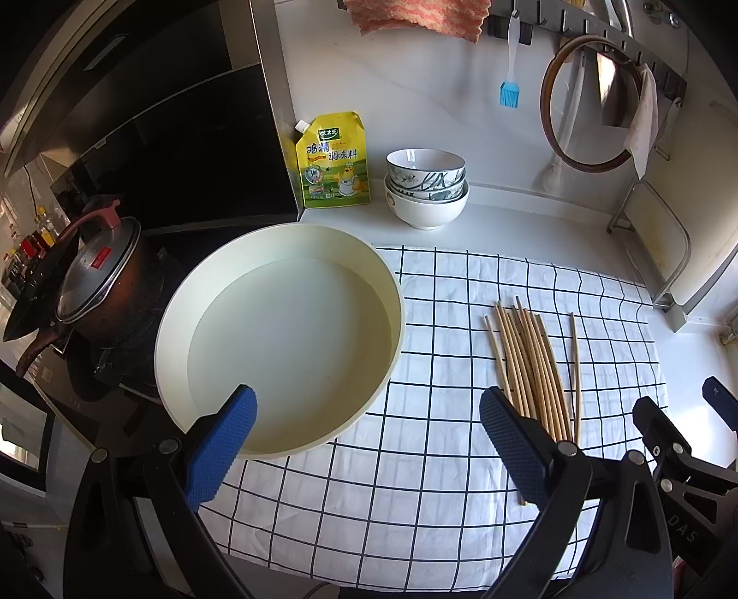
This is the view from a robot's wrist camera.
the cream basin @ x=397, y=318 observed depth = 0.284 meters
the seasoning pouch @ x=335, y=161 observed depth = 0.454 meters
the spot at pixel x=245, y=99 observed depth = 0.305 meters
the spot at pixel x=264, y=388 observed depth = 0.287 meters
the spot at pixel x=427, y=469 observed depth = 0.249 meters
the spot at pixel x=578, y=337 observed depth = 0.318 meters
